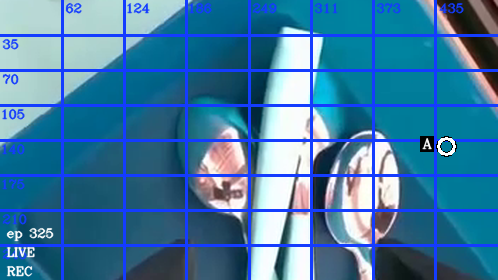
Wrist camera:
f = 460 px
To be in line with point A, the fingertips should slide 7.7 cm to the right.
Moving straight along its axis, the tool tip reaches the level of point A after 10.6 cm.
